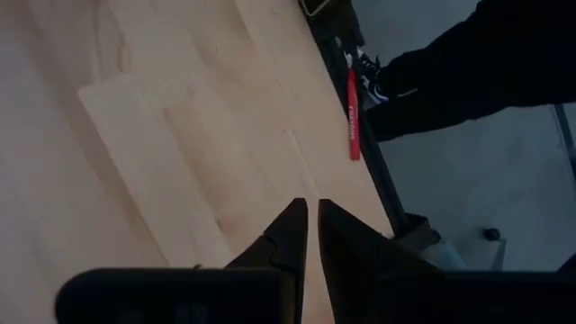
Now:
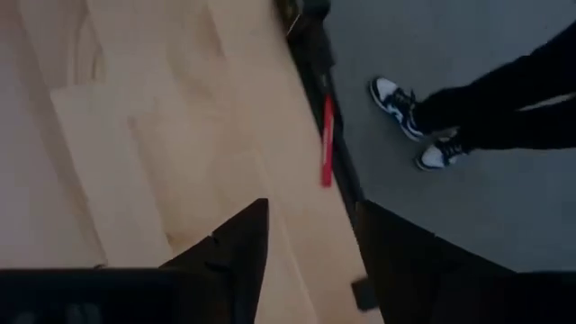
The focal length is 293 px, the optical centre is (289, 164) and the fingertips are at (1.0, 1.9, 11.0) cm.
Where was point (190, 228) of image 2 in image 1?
[239, 214]
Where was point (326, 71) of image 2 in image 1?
[352, 51]
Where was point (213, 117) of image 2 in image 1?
[246, 102]
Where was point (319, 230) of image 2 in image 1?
[352, 201]
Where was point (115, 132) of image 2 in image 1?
[152, 126]
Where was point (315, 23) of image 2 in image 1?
[341, 6]
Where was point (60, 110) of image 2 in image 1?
[91, 109]
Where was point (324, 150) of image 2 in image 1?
[351, 126]
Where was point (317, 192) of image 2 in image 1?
[348, 165]
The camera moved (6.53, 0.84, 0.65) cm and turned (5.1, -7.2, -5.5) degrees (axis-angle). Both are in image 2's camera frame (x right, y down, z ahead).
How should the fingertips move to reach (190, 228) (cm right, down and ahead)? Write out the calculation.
Match in image 1: (239, 214)
Lens distortion: small
Without the rotation = (239, 214) rotated by (-5.1, 7.2, 5.5) degrees = (270, 237)
Disparity in x = 270 − 190 = 80 px
Pixels from centre = 270 − 289 = -19 px
Depth = (focal length × move right − pixels from centre × move ahead) / disparity = (293 × 6.53 − (-19) × 0.65) / 80 = (1913.29 − (-12.35)) / 80 = 1925.64 / 80 = 24.1 cm
Right of the camera = (x − centre x) × depth / focal length = (190 − 289) × 24.1 / 293 = -8.1 cm
Down from the camera = (y − centre y) × depth / focal length = (228 − 164) × 24.1 / 293 = 5.3 cm
From the fingertips = (right, down, depth) − fingertips = (-8.1, 5.3, 24.1) − (1.0, 1.9, 11.0) = (-9.1, 3.4, 13.1) cm
Would the fingertips close on that exact spot? no
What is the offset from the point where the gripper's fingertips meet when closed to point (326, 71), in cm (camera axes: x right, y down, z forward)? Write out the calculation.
Match in image 1: (352, 51)
Lens distortion: small
Without the rotation = (352, 51) rotated by (-5.1, 7.2, 5.5) degrees = (399, 85)
Disparity in x = 399 − 326 = 73 px
Pixels from centre = 399 − 289 = 110 px
Depth = (focal length × move right − pixels from centre × move ahead) / disparity = (293 × 6.53 − 110 × 0.65) / 73 = (1913.29 − 71.5) / 73 = 1841.79 / 73 = 25.2 cm
Right of the camera = (x − centre x) × depth / focal length = (326 − 289) × 25.2 / 293 = 3.2 cm
Down from the camera = (y − centre y) × depth / focal length = (71 − 164) × 25.2 / 293 = -8.0 cm
From the fingertips = (right, down, depth) − fingertips = (3.2, -8.0, 25.2) − (1.0, 1.9, 11.0) = (2.2, -9.9, 14.2) cm
Would the fingertips close on that exact spot? no
